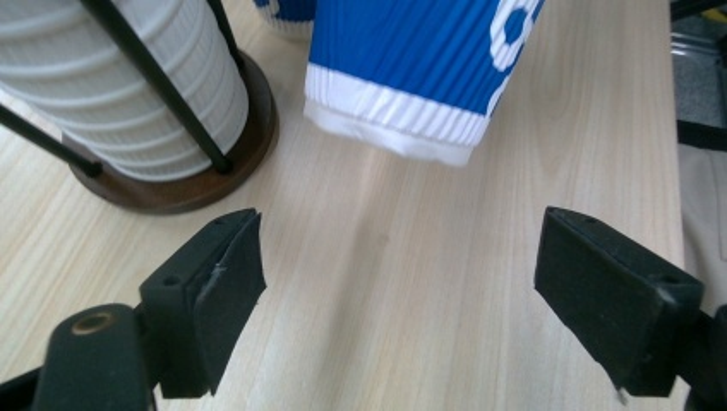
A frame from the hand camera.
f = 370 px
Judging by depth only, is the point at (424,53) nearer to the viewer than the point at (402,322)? yes
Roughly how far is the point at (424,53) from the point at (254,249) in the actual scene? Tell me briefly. I'd say 2.5 in.
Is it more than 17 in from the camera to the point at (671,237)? no
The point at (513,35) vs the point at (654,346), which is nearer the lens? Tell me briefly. The point at (654,346) is closest.
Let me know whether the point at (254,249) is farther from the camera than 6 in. no
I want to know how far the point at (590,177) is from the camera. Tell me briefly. Maybe 8.0 in.
